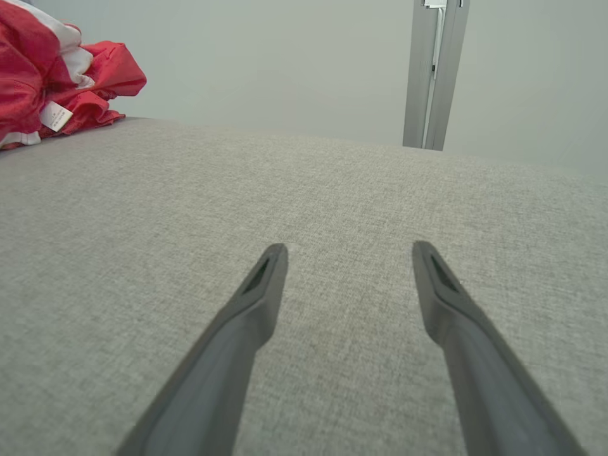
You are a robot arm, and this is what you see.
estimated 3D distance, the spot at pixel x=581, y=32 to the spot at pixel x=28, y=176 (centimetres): 63.0
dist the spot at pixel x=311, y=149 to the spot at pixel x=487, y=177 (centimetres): 14.0
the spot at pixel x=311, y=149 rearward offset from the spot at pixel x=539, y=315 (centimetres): 15.9
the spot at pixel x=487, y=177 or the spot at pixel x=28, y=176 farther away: spot at pixel x=28, y=176
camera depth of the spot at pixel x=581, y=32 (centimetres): 36.3
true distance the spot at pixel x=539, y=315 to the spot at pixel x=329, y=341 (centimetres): 8.1
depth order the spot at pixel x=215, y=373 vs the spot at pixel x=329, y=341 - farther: spot at pixel x=329, y=341
